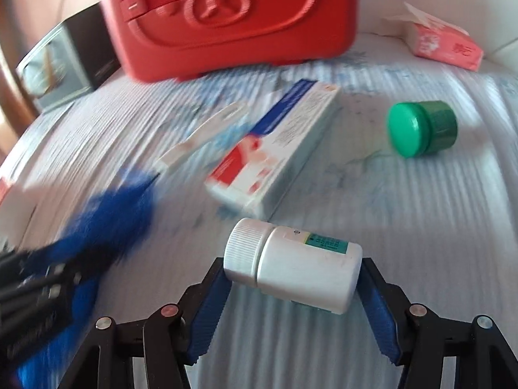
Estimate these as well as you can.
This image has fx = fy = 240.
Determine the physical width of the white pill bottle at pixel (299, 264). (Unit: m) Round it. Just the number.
0.03
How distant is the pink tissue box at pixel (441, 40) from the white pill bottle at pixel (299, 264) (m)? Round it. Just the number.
0.37
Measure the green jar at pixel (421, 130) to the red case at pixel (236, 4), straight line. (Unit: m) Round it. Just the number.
0.21
